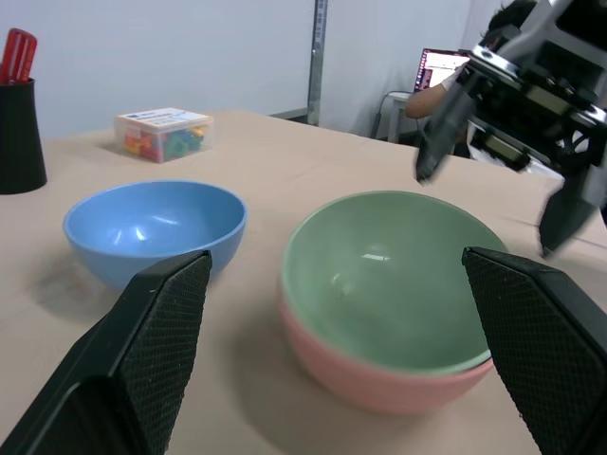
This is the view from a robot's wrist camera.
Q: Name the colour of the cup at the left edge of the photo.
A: Black.
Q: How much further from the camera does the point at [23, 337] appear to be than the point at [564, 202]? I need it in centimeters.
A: ~5.5 cm
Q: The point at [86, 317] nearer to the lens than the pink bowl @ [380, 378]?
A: No
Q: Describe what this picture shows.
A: A gripper's dark fingers reach around a green bowl stacked in a pink one on a light tabletop, with a blue bowl, a clear plastic box, a black cup and another robot gripper nearby.
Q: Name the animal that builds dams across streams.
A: The beaver.
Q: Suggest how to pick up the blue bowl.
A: Pinch it gently by the rim.
